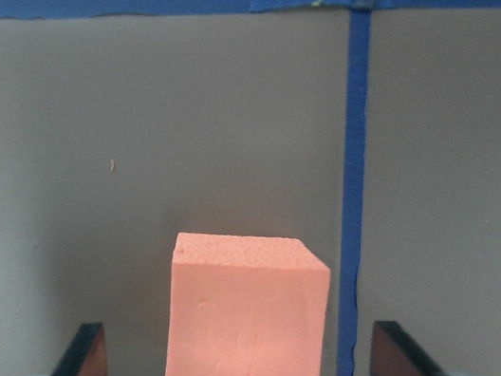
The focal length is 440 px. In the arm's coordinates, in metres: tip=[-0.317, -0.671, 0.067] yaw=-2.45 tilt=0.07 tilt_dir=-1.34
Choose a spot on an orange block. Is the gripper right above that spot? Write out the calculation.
Orange block: at (249, 296)
Spot straight below the gripper: (236, 329)
Gap right in the image ≈ 0.005 m
Gap up in the image ≈ 0.013 m
Image right, in the arm's axes = (cos(yaw), sin(yaw)) = (cos(-2.45), sin(-2.45)) = (-0.770, -0.638)
Image up, in the arm's axes = (-sin(yaw), cos(yaw)) = (0.638, -0.770)
Move = gap right × image right + gap up × image up = 0.005 × (-0.770, -0.638) + 0.013 × (0.638, -0.770) = (0.004, -0.013) m
Goal = tip + move = (-0.317, -0.671) + (0.004, -0.013) = (-0.313, -0.684) m
Distance to move = √(0.004² + (-0.013)²) = 0.014 m
Lined up (within 0.02 m)? 0.014 < 0.02, so yes
